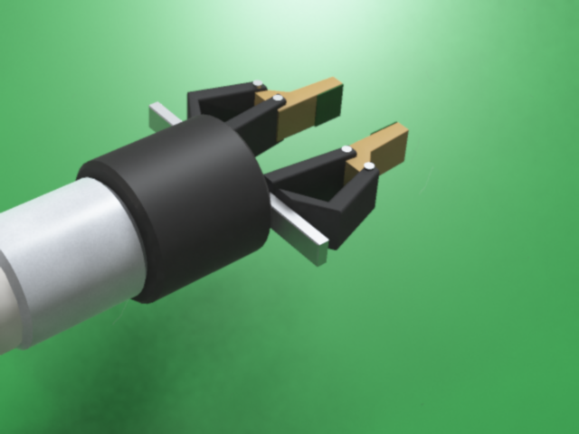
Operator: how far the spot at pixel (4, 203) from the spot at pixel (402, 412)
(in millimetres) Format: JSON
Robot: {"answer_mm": 227}
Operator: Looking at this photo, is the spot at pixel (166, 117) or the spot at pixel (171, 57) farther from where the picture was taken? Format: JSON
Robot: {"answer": "spot at pixel (171, 57)"}
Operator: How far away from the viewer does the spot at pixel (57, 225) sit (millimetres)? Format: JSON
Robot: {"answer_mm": 544}
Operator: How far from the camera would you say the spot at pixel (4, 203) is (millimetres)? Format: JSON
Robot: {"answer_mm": 697}
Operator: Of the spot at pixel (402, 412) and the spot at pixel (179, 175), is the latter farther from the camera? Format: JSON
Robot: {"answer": false}
